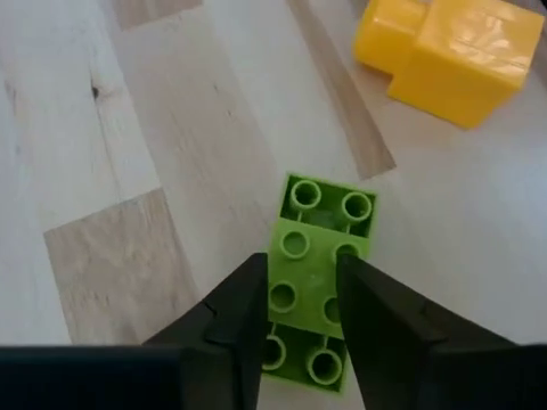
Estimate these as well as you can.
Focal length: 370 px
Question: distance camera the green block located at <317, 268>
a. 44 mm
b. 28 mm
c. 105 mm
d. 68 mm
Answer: c.

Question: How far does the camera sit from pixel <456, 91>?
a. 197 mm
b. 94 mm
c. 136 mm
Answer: c.

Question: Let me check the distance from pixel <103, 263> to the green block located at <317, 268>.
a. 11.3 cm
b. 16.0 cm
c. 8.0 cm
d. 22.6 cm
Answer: c.

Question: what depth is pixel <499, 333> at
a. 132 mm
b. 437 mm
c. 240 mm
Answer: a.

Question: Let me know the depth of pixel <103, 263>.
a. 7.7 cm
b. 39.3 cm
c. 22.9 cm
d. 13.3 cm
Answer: d.

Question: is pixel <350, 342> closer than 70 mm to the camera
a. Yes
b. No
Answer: b.

